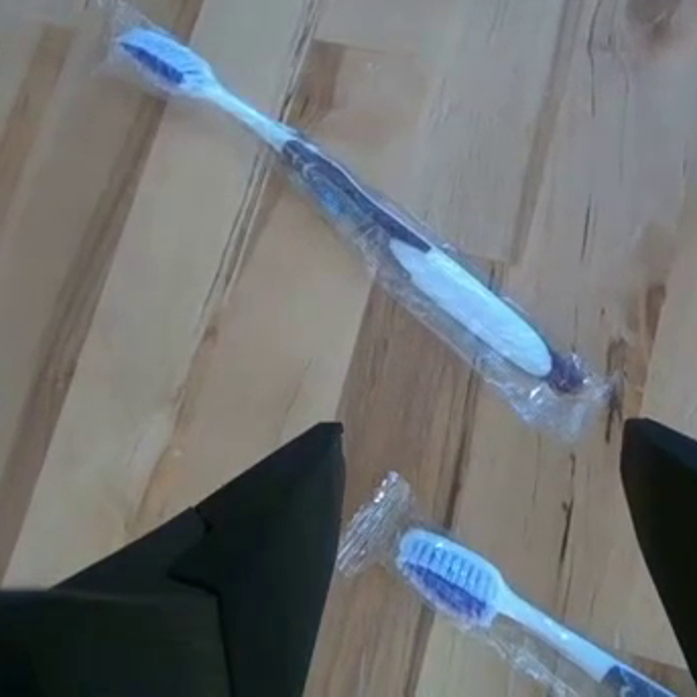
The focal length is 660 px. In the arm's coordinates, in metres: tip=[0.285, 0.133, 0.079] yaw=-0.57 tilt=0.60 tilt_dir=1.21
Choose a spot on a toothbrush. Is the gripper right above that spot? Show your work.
Toothbrush: pixel (448, 289)
Spot straight below the gripper: (511, 462)
Gap right in the image ≈ -0.018 m
Gap up in the image ≈ 0.050 m
Image right, in the arm's axes = (cos(yaw), sin(yaw)) = (cos(-0.57), sin(-0.57)) = (0.842, -0.540)
Image up, in the arm's axes = (-sin(yaw), cos(yaw)) = (0.540, 0.842)
Move = gap right × image right + gap up × image up = -0.018 × (0.842, -0.540) + 0.050 × (0.540, 0.842) = (0.012, 0.052) m
Target = tip + move = (0.285, 0.133) + (0.012, 0.052) = (0.297, 0.185) m
Length of the move = √(0.012² + 0.052²) = 0.053 m
Lined up (within 0.02 m)? 0.053 ≥ 0.02, so no
